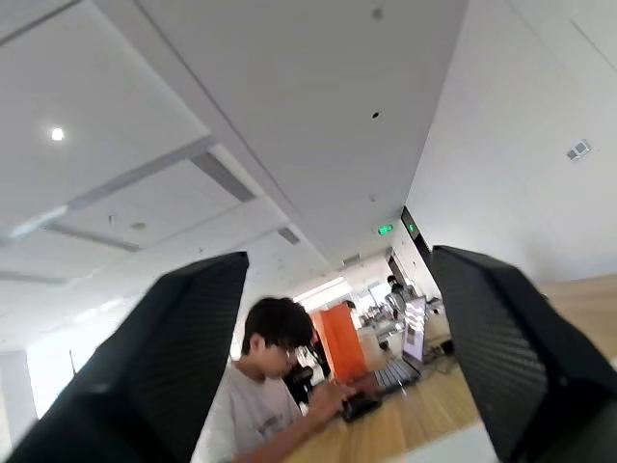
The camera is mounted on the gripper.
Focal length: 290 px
whether the point at <121, 414> is farther from the viewer than the point at <595, 42>
[A] No
[B] Yes
Answer: [A]
74 inches — is the point at <308, 38> closer than that to the camera?
[A] No
[B] Yes
Answer: [B]
How far away from the viewer does the point at <252, 35> sit?
[A] 72.6 inches
[B] 43.5 inches
Answer: [B]
From this vantage point, how far off is the point at <186, 326>?
[A] 2.5 inches
[B] 4.5 inches
[C] 1.4 inches
Answer: [A]
